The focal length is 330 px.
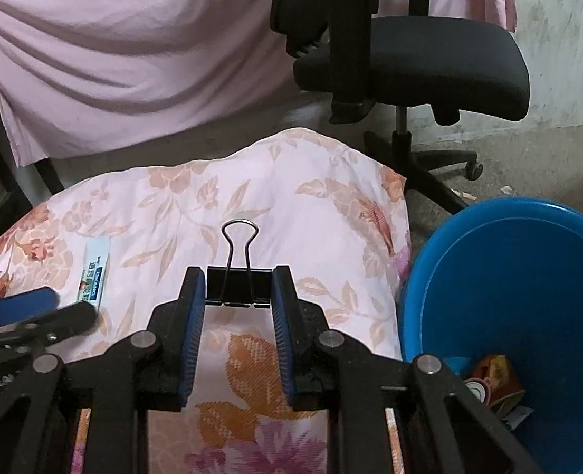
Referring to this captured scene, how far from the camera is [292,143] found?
9.70 inches

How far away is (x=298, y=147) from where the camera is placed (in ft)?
0.80

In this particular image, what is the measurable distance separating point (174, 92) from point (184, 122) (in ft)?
0.34

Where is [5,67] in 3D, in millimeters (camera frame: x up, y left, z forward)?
(552, 946, 652)

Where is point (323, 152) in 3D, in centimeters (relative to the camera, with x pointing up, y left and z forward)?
(6.6, -2.7, 25.1)

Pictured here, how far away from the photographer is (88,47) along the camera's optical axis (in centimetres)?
71.7

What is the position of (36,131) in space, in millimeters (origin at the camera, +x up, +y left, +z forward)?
(363, 906, 850)

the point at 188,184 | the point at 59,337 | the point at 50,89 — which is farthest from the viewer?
the point at 50,89

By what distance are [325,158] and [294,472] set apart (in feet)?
0.69

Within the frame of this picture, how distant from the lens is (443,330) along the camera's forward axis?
34.5 cm

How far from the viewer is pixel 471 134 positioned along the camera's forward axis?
109.5cm

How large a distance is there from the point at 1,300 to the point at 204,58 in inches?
33.97

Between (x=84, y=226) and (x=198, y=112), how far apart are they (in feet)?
2.58

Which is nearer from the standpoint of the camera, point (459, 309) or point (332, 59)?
point (459, 309)

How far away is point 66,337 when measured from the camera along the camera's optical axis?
140 mm

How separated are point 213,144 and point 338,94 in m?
0.74

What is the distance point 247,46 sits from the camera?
2.595ft

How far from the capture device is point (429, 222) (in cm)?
81.5

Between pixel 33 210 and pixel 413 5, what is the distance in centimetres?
94.1

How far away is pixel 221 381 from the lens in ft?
0.45

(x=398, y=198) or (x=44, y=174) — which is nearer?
(x=398, y=198)

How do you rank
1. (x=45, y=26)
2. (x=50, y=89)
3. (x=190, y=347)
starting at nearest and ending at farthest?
(x=190, y=347) < (x=45, y=26) < (x=50, y=89)

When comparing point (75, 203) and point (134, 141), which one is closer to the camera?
point (75, 203)
